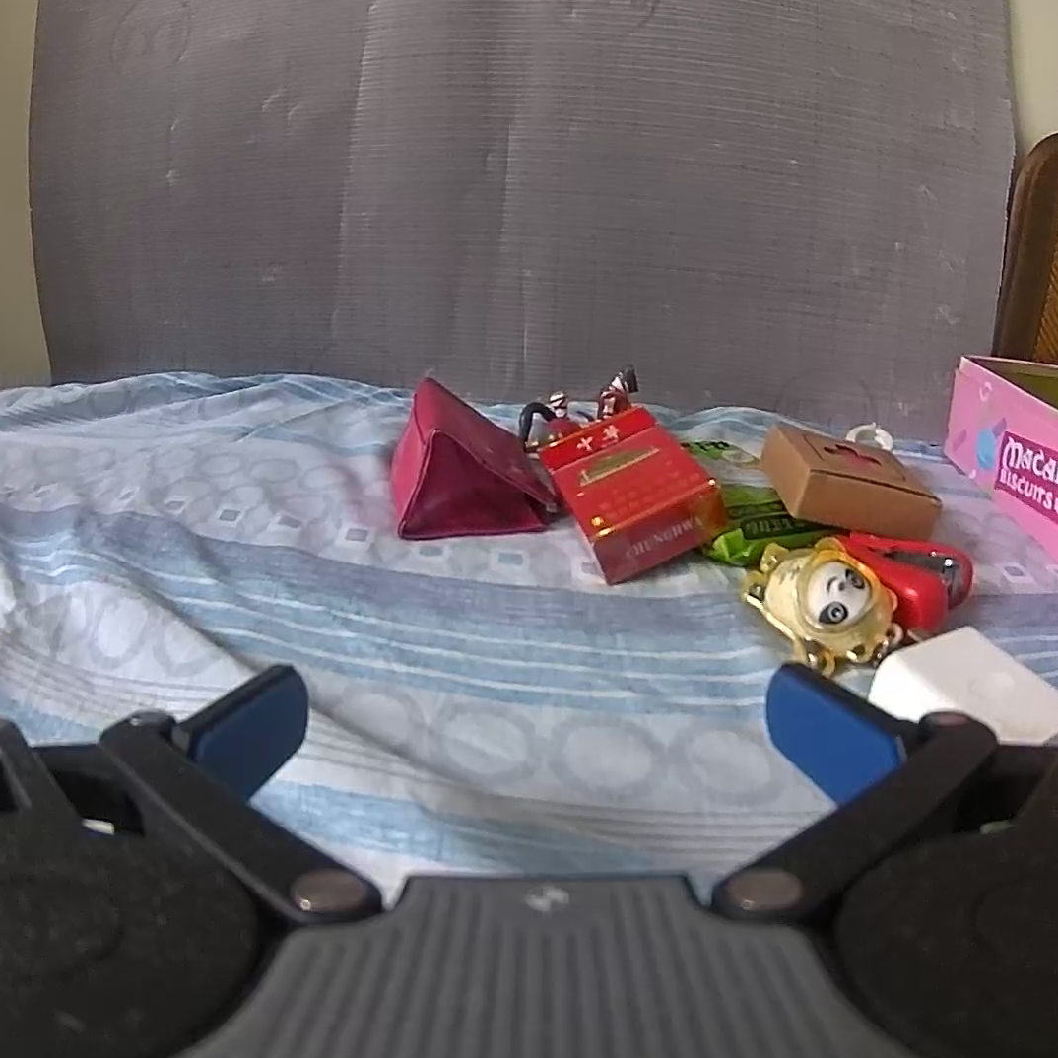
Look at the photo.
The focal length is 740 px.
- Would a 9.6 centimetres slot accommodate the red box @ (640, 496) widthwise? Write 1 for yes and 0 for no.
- 1
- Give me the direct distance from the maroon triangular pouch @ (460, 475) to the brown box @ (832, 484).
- As the crow flies, the maroon triangular pouch @ (460, 475) to the brown box @ (832, 484) is 15.4 centimetres.
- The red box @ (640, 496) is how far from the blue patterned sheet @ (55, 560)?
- A straight line from the blue patterned sheet @ (55, 560) to the red box @ (640, 496) would be 24.4 centimetres long.
